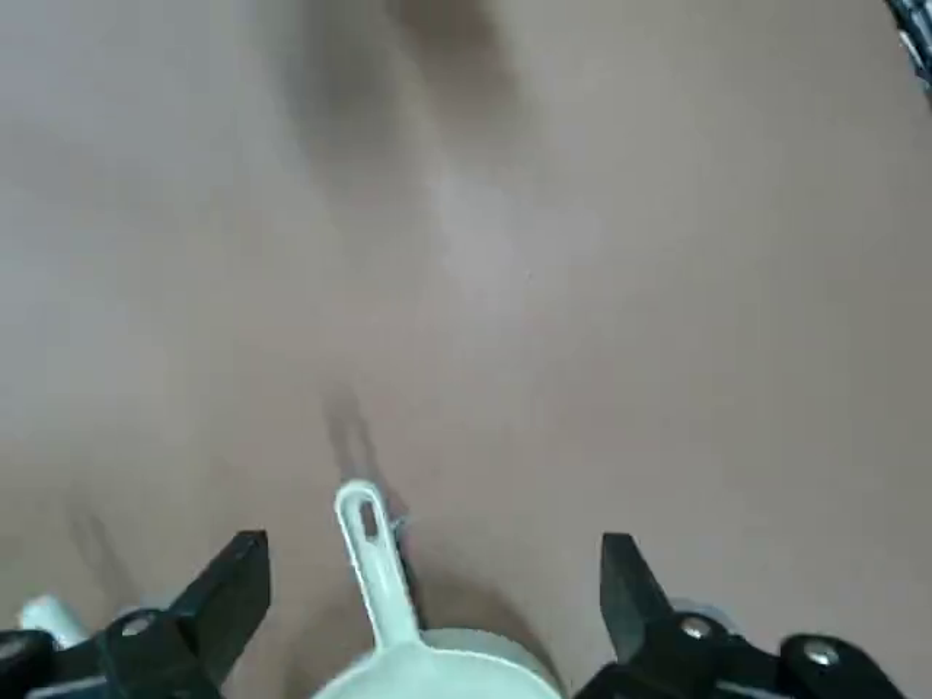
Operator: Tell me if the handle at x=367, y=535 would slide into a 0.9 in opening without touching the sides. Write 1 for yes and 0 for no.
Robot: 0
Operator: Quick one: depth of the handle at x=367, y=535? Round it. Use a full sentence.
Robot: The estimated depth of the handle at x=367, y=535 from the camera is 45 cm.
